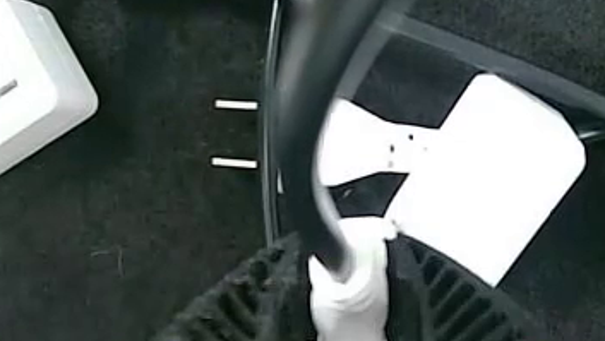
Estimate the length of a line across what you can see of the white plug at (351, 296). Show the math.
Actual size ≈ 1.2 cm
Opposite edges: (311, 296), (388, 296)
Apparent size = 388 - 311 = 77 px
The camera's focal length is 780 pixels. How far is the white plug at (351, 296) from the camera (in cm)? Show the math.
Distance from the camera = focal length × actual size / apparent size = 780 × 1.2 / 77 = 12.2 cm
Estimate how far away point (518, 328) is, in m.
0.107
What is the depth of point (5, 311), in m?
0.185
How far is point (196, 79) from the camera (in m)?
0.179
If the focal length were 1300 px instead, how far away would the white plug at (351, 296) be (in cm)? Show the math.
Distance from the camera = focal length × actual size / apparent size = 1300 × 1.2 / 77 = 20.3 cm
